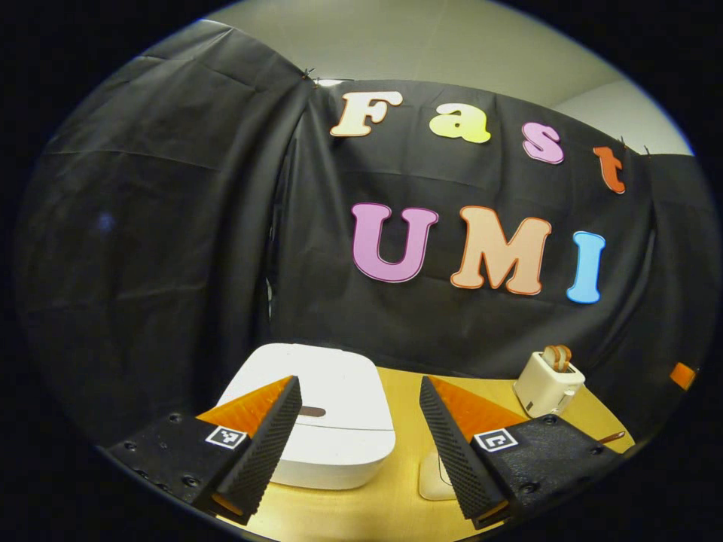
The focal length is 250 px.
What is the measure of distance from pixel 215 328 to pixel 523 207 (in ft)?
3.825

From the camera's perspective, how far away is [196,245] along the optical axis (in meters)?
0.557

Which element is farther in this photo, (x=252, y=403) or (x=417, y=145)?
(x=417, y=145)

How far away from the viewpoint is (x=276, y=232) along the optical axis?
81.8 cm

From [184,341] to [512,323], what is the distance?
1.066m

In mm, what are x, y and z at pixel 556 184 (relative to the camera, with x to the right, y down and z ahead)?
(760, -394, 655)

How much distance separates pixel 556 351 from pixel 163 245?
108.6 cm

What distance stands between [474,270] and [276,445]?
0.793 metres

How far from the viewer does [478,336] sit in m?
0.752

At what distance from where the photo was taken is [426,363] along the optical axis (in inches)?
31.58

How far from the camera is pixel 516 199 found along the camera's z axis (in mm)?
705

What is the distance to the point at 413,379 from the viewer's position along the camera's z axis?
67.8cm

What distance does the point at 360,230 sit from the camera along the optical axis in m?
0.833

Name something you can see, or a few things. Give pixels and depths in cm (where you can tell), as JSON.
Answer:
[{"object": "table", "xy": [402, 406], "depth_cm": 53.0}, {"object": "cooker", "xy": [327, 421]}]

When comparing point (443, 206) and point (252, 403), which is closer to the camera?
point (252, 403)

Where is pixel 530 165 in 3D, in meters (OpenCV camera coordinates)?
(0.650, -0.467, 0.677)

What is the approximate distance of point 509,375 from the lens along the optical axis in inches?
28.16

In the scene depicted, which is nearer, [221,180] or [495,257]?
[221,180]
